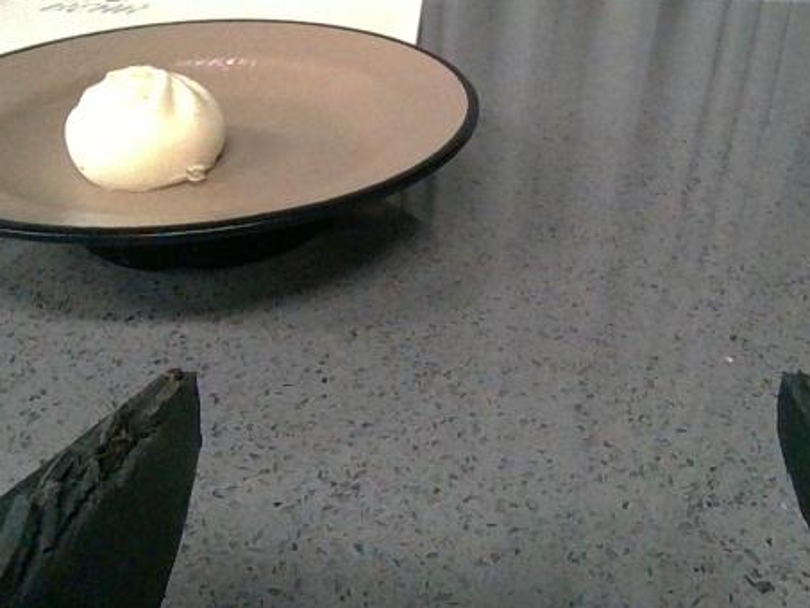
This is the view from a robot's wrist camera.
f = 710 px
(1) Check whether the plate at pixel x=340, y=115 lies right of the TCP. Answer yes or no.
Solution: No
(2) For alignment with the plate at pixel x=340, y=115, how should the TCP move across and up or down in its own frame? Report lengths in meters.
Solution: left: 0.043, down: 0.048
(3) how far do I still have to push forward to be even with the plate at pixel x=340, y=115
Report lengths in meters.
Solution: 0.234
